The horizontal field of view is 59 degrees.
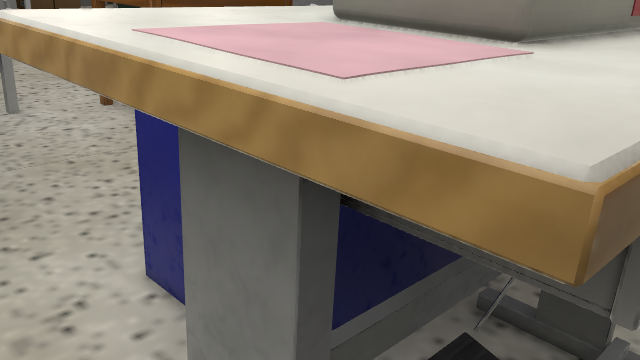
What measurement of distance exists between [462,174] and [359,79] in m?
0.10

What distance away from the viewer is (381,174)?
0.22m

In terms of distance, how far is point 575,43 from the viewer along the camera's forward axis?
49.1 centimetres

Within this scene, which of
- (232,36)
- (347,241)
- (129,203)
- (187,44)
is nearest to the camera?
(187,44)

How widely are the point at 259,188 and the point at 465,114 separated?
234 millimetres

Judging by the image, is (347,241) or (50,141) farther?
(50,141)

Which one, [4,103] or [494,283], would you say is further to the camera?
[4,103]

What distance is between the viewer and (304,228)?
409 mm

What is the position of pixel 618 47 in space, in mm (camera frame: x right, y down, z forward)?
(252, -112, 477)

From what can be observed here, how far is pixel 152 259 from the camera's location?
4.840 ft

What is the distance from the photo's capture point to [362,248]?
1158 mm

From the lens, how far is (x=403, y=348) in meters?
1.28

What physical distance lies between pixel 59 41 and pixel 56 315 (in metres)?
1.11

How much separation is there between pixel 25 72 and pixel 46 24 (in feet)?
13.46

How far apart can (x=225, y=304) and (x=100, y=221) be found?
4.796ft

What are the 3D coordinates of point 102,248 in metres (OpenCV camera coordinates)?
(-0.638, 0.201, 1.656)

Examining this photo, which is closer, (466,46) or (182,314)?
(466,46)

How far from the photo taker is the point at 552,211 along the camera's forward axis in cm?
17.1

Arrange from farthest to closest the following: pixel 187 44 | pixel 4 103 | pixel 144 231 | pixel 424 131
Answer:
pixel 4 103 > pixel 144 231 > pixel 187 44 > pixel 424 131

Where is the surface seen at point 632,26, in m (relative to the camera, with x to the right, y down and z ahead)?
(0.353, -0.173, 0.637)

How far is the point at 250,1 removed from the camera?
3.03m

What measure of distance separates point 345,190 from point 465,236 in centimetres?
5.7

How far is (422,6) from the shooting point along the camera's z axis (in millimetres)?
514
